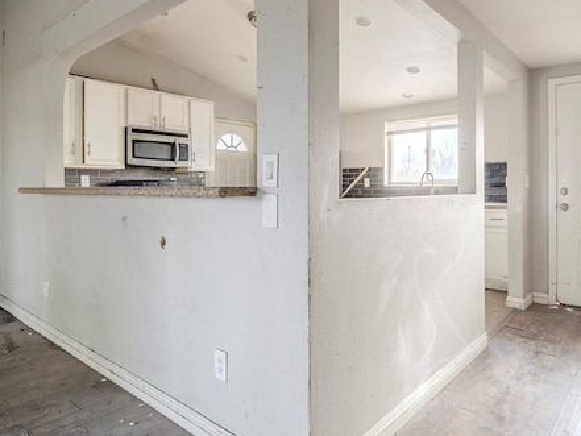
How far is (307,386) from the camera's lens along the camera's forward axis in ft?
4.78

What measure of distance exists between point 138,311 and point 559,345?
2.71m

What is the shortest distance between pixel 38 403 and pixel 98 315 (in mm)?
498

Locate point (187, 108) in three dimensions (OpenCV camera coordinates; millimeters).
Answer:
(-1156, -1267, 4751)

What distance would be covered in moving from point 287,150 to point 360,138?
4457 millimetres

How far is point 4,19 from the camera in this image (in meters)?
3.83

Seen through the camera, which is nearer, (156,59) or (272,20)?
(272,20)

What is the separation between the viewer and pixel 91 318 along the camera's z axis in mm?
2681

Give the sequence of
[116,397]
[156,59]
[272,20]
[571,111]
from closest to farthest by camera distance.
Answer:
[272,20], [116,397], [571,111], [156,59]

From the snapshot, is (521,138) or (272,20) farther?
(521,138)

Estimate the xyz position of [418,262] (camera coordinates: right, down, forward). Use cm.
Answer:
(66, 23, 203)

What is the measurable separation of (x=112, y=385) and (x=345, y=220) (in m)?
1.72

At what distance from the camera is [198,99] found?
4899 millimetres

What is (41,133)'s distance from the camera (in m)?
3.22

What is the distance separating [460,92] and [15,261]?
3.84m

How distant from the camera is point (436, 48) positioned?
3470 mm

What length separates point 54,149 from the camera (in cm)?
321

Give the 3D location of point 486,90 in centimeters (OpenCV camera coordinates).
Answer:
(225, -146, 431)

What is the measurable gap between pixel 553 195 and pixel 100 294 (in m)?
3.78

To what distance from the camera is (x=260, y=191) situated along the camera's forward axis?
5.03 ft

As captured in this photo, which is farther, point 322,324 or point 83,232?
point 83,232

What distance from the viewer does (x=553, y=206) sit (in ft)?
11.7

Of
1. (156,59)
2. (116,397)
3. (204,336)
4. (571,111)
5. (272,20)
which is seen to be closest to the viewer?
(272,20)
